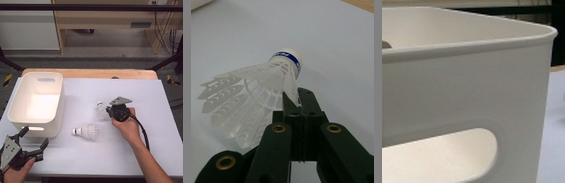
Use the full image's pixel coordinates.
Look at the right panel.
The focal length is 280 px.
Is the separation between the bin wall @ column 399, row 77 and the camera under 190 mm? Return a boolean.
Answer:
True
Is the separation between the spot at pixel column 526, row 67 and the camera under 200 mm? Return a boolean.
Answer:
True
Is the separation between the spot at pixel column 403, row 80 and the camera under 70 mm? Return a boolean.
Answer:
False
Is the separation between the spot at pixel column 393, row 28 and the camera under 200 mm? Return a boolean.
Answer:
False
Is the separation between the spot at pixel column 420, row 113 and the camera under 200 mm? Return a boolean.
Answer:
True
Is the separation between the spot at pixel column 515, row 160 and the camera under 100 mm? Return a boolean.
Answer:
False
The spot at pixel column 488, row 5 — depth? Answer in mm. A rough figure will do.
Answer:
Roughly 1507 mm.
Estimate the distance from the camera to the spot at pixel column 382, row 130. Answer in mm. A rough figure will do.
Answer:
Roughly 102 mm.
